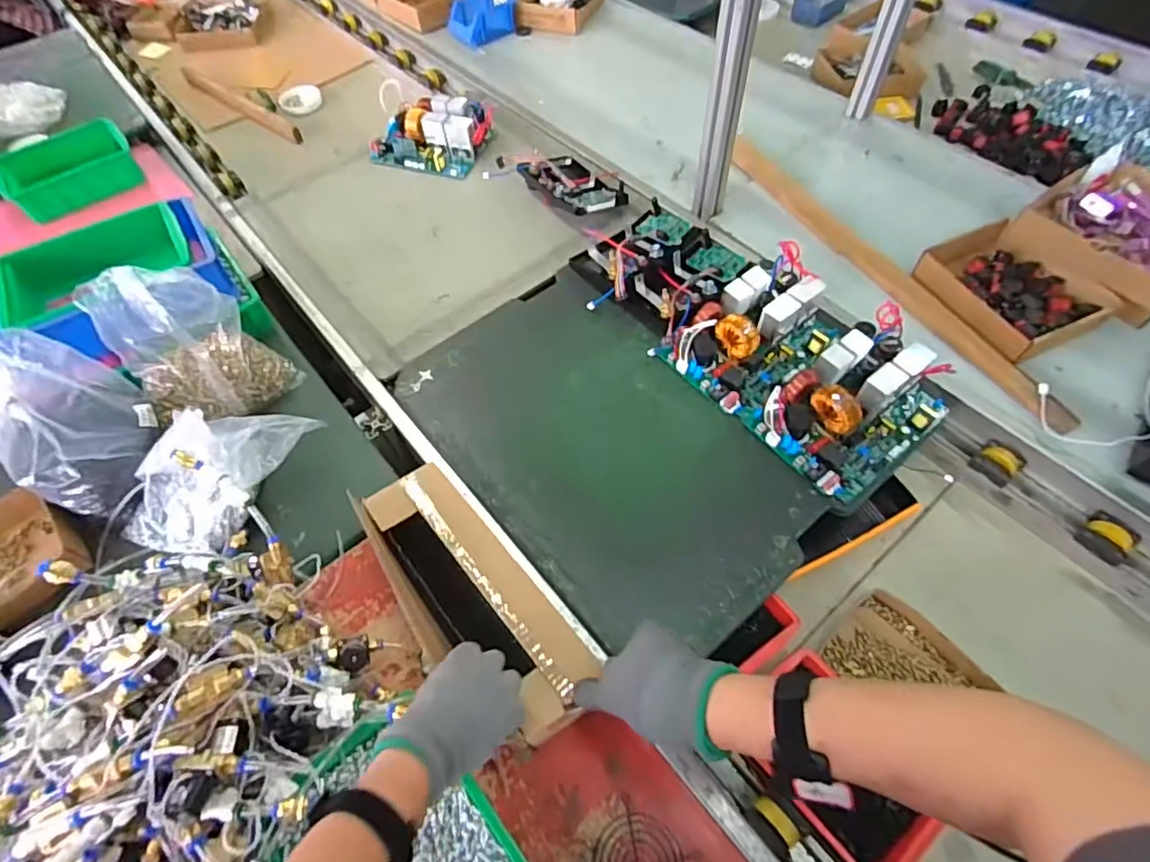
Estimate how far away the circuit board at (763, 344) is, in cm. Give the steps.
Edge pixels: (702, 307), (859, 426)
Physical span: about 28.8 cm
Span in pixels = sqrt((859 - 702)^2 + (426 - 307)^2) = 197 px
Focal length: about 570 px
Distance from the camera = focal length * physical span / span in pixels = 570 * 28.8 / 197 = 83.3 cm
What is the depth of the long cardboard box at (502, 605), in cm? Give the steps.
Edge pixels: (370, 494), (565, 726)
Physical span: about 31.7 cm
Span in pixels = sqrt((565 - 370)^2 + (726 - 494)^2) = 303 px
Distance from the camera = focal length * physical span / span in pixels = 570 * 31.7 / 303 = 59.6 cm
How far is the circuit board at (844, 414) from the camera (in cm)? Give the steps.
Edge pixels: (771, 343), (903, 462)
Physical span: about 23.9 cm
Span in pixels = sqrt((903 - 771)^2 + (462 - 343)^2) = 178 px
Distance from the camera = focal length * physical span / span in pixels = 570 * 23.9 / 178 = 76.5 cm
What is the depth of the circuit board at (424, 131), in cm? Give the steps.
Edge pixels: (372, 142), (487, 141)
Physical span: about 24.0 cm
Span in pixels = sqrt((487 - 372)^2 + (142 - 141)^2) = 115 px
Distance from the camera = focal length * physical span / span in pixels = 570 * 24.0 / 115 = 119.0 cm
